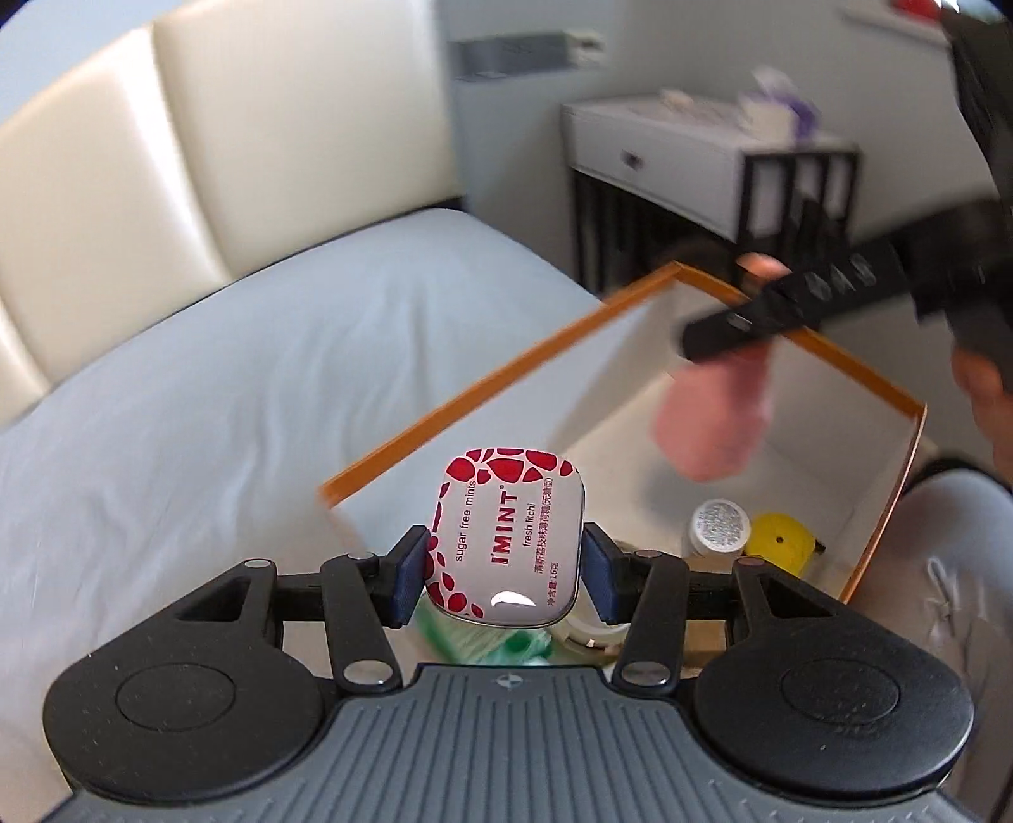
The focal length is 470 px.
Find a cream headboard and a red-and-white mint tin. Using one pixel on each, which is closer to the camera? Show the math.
Cream headboard: pixel (233, 135), depth ≈ 55.8 cm
Red-and-white mint tin: pixel (508, 524), depth ≈ 12.4 cm
Comparison: 12.4 < 55.8
Answer: red-and-white mint tin
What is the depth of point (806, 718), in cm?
4.4
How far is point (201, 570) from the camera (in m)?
0.326
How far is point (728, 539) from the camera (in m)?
0.251
